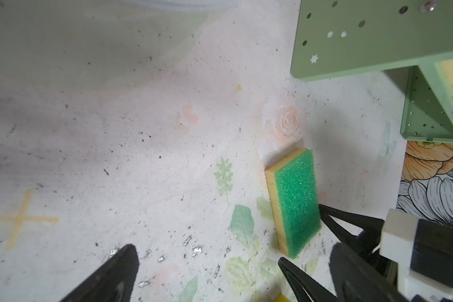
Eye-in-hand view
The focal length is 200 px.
The lateral offset of the outermost yellow sponge at pixel (290, 177) from the gripper fingertips is 66 millimeters right.
Only counting the approach direction, the outermost yellow sponge at pixel (290, 177) is forward of the fingertip plane by 128 millimeters.
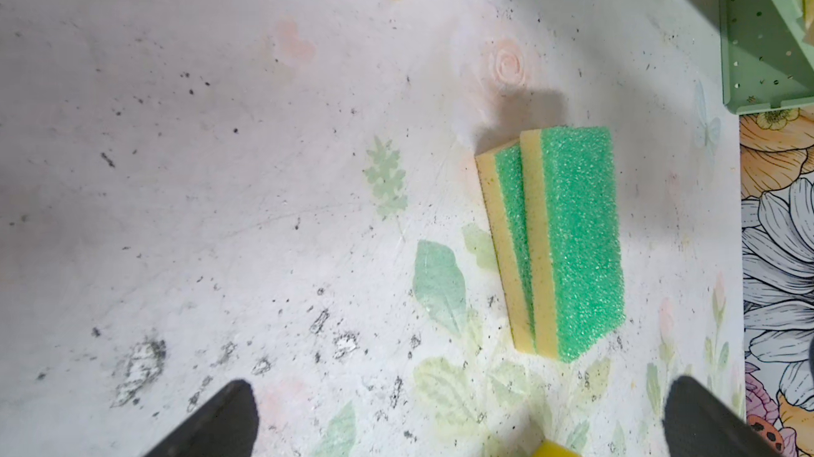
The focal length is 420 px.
The lateral offset of the dark-green-topped sponge at pixel (568, 165) from the gripper fingertips is 59 millimeters right.
Only counting the approach direction, the dark-green-topped sponge at pixel (568, 165) is forward of the fingertip plane by 144 millimeters.
